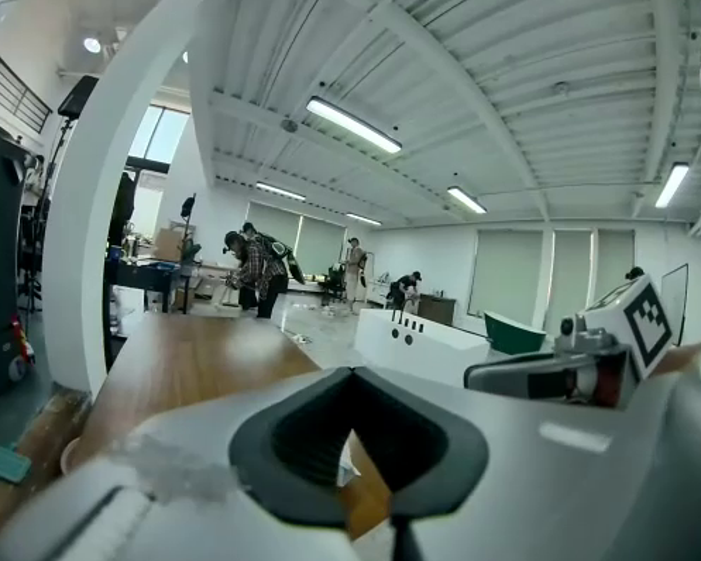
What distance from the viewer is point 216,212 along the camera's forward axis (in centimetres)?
493.7

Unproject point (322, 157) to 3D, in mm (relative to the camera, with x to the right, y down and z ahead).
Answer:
(-474, -2084, 3217)

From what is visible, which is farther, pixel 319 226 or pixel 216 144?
pixel 319 226

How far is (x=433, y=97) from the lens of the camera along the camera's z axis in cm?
159.6

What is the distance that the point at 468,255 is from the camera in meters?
4.426

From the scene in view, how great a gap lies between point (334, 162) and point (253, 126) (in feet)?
4.872

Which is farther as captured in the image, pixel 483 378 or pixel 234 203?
pixel 234 203

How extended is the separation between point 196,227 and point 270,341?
5655 millimetres

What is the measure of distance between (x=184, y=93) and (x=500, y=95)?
7031 mm

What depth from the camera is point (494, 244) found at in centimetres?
412.9

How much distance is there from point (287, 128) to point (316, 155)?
1.323m

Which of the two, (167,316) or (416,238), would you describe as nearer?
(167,316)

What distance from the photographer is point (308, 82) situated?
1.634 metres

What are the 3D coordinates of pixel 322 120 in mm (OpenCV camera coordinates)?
(-352, -2023, 2243)

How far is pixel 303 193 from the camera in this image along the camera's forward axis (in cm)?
454.5

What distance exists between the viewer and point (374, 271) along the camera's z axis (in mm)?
5730

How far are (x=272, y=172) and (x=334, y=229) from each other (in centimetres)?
207.5

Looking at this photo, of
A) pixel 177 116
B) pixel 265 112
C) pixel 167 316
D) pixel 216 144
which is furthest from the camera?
pixel 177 116

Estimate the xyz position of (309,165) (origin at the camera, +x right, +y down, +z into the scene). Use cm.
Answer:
(-76.3, -214.2, 357.9)

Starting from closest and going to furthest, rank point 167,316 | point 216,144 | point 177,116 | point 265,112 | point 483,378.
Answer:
point 483,378 → point 167,316 → point 265,112 → point 216,144 → point 177,116

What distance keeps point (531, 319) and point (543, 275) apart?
894 millimetres

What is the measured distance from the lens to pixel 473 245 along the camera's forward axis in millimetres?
4358

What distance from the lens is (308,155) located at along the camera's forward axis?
127.44 inches
